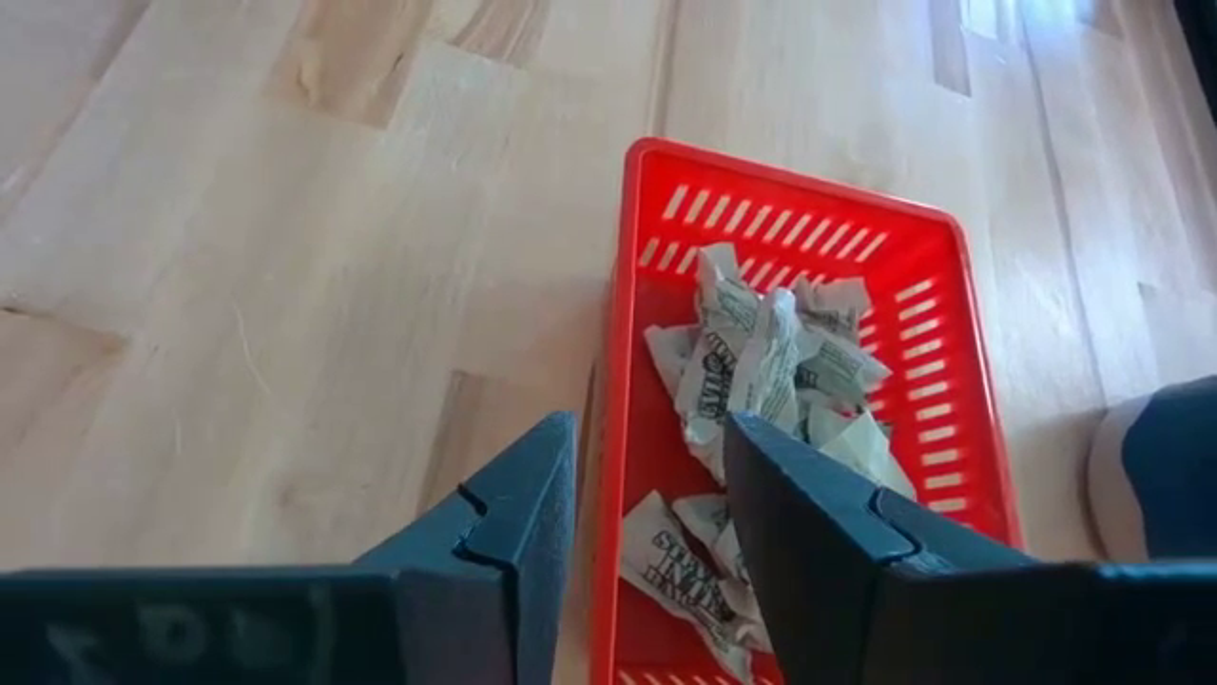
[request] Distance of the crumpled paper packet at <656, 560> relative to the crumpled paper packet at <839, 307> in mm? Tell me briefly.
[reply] My estimate is 105 millimeters.
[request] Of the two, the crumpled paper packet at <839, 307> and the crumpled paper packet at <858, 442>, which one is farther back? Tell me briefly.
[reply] The farther one is the crumpled paper packet at <839, 307>.
